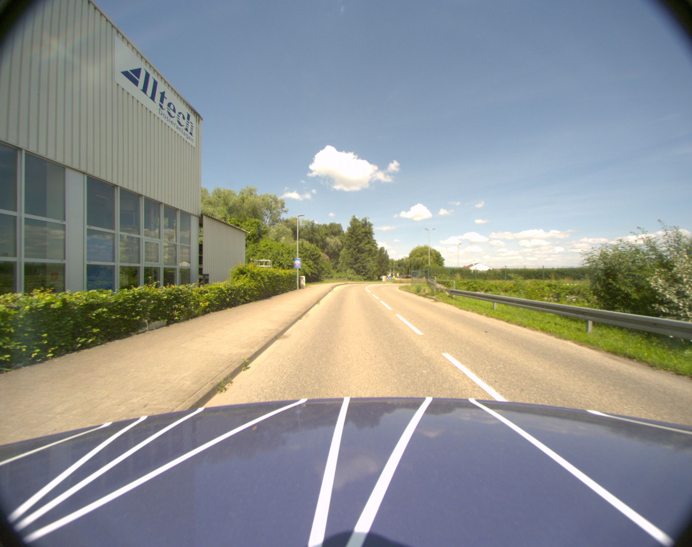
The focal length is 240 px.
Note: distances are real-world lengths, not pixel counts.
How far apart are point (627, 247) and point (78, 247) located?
14.8 m

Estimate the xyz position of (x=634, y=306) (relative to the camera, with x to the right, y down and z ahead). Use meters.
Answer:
(7.57, 0.79, 6.40)

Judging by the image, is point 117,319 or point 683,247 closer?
point 117,319

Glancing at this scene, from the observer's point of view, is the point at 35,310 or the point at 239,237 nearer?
the point at 35,310

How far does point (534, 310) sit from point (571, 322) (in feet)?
4.54

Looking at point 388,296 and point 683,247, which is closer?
point 683,247

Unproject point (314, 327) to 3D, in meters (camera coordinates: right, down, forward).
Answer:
(-1.05, 1.63, 7.77)

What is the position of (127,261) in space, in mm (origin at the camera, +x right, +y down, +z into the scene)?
(-9644, -640, 10665)

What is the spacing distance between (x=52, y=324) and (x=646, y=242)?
12198mm

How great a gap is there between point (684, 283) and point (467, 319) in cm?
516

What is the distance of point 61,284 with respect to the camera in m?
6.40

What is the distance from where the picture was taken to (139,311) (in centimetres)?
543

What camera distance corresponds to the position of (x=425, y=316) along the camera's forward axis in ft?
31.5

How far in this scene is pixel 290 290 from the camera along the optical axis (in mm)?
18933

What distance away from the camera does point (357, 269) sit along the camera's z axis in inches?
2333

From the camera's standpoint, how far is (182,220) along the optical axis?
11557mm

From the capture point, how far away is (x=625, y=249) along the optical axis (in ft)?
19.8

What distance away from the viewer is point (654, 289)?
5666 millimetres

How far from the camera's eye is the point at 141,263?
1086 cm

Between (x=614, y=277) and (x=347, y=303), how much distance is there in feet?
33.5

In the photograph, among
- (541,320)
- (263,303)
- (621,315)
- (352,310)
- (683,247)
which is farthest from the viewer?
(263,303)

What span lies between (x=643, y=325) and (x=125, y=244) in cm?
1646

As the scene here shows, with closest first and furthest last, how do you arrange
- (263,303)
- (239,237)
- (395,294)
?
1. (263,303)
2. (239,237)
3. (395,294)
